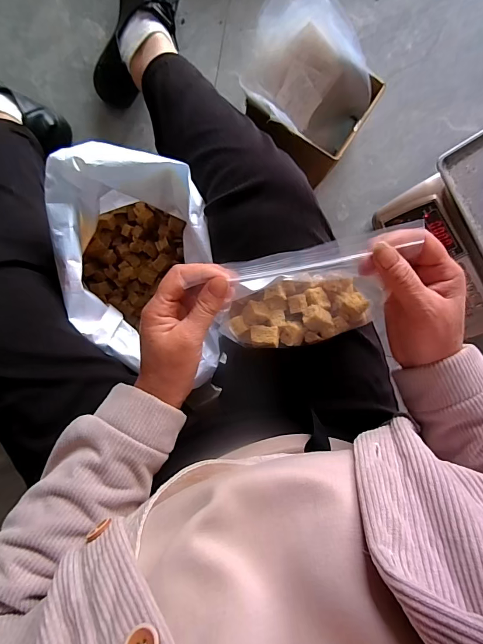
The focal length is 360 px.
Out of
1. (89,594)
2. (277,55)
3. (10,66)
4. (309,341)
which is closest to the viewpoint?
(89,594)

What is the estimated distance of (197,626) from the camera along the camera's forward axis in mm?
164

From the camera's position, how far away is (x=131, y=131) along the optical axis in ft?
2.256

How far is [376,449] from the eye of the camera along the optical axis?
9.59 inches

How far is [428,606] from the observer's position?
0.135 meters

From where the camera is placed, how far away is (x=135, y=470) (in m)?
0.292

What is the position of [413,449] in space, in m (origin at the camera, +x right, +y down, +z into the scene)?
(0.114, 0.085, 0.237)

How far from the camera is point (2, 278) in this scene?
41.0 centimetres

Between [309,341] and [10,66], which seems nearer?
[309,341]

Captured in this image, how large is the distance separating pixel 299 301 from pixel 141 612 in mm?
282

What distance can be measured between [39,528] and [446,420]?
34.0 cm

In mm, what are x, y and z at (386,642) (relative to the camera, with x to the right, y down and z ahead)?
(62, 138, 149)

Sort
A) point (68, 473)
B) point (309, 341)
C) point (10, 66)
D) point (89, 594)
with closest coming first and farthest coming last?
1. point (89, 594)
2. point (68, 473)
3. point (309, 341)
4. point (10, 66)

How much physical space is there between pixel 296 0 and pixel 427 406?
550 millimetres

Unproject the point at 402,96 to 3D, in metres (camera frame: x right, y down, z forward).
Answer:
(0.308, -0.431, 0.726)

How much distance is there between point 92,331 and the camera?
18.22 inches

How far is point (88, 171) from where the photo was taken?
0.432 metres

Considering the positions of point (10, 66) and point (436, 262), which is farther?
point (10, 66)

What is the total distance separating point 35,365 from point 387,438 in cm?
36.7

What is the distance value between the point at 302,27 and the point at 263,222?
337mm

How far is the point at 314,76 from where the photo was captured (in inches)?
23.82

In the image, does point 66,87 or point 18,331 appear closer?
point 18,331

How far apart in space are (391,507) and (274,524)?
2.58 inches
